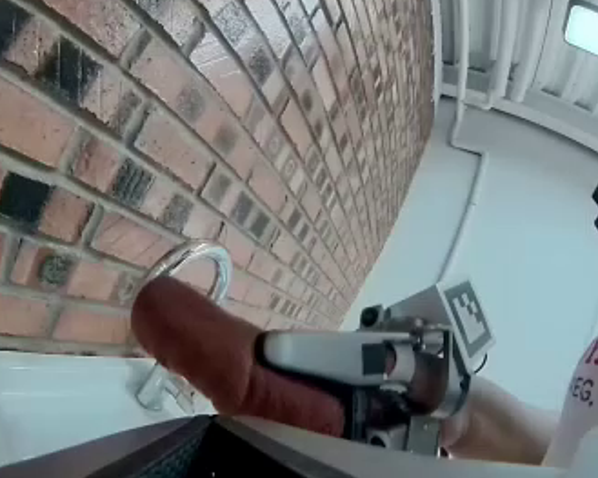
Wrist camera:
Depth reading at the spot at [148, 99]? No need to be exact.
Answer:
25 cm
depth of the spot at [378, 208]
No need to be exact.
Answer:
125 cm
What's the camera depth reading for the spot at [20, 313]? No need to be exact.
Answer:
18 cm
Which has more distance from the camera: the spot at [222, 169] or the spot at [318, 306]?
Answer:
the spot at [318, 306]
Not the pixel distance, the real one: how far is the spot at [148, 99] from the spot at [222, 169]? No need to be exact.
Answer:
15 cm
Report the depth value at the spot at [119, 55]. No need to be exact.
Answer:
21 cm
